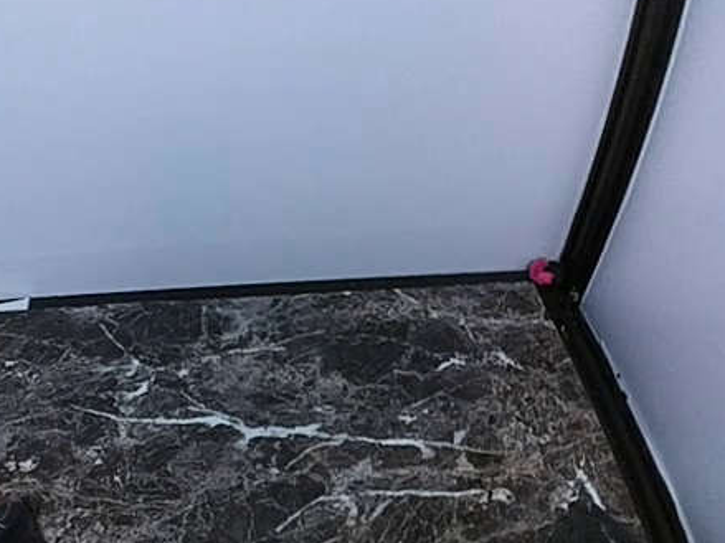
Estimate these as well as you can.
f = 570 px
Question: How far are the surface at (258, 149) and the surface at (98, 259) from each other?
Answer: 186mm.

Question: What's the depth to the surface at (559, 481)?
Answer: 386mm.

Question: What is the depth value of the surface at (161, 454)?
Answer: 373mm.

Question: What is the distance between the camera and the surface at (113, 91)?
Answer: 396mm.

